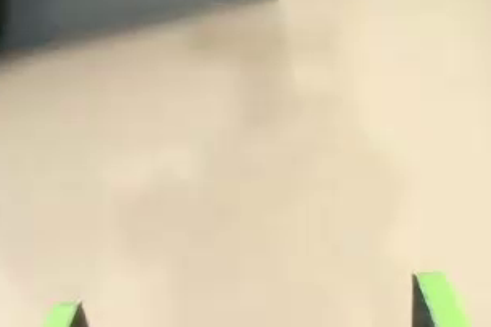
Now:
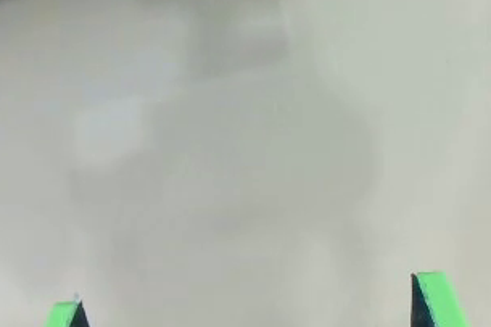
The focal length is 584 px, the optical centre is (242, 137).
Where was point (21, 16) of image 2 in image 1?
[61, 75]
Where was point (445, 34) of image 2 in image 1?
[447, 99]
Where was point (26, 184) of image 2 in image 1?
[60, 227]
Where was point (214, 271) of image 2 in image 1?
[229, 313]
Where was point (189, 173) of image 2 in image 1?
[208, 222]
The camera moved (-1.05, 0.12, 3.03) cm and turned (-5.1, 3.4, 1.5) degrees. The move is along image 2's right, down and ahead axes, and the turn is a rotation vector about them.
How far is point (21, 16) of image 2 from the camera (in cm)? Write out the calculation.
Match in image 1: (61, 75)
Lens distortion: too large to triangulate
Depth by eye ≈ 29.3 cm
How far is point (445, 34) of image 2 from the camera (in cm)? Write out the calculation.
Match in image 1: (447, 99)
Lens distortion: too large to triangulate
Depth by eye ≈ 30.5 cm
